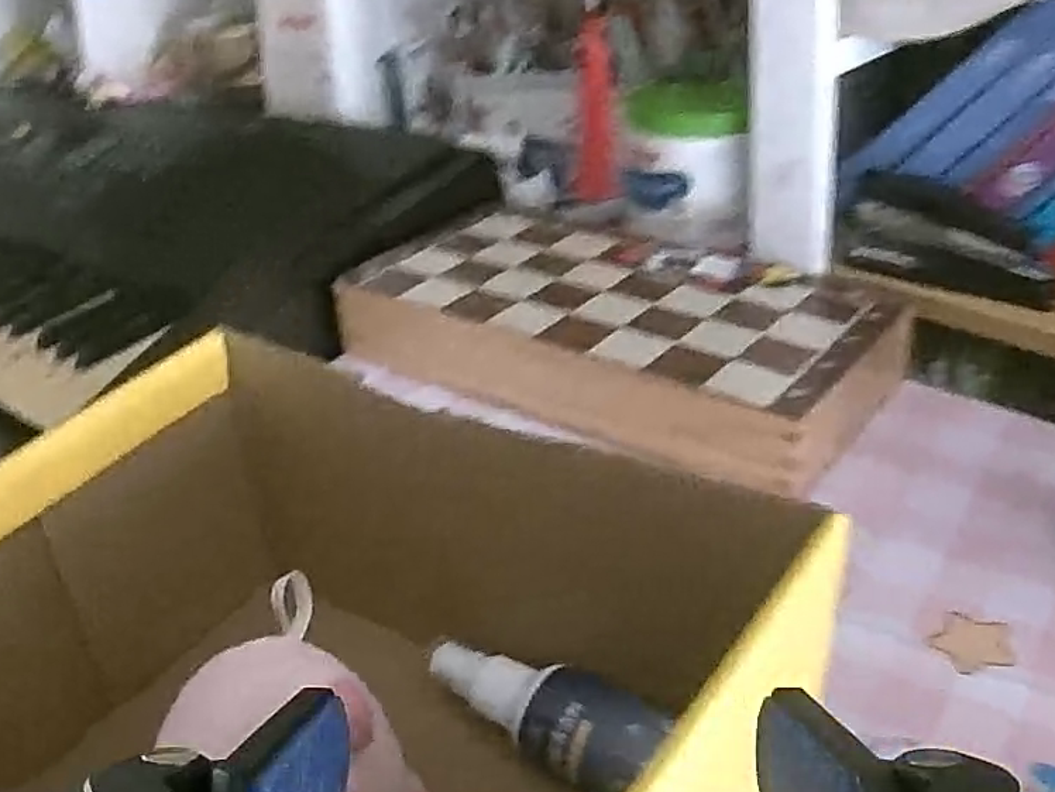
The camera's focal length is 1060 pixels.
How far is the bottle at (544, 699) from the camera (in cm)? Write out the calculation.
Actual span ≈ 3.0 cm
Edge pixels: (518, 746), (564, 667)
Apparent span = √((564 − 518)² + (746 − 667)²) = 91 px
Distance = focal length × actual span / apparent span = 1060 × 3.0 / 91 = 34.9 cm
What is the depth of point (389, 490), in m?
0.36
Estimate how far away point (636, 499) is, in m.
0.30
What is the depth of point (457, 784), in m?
0.34
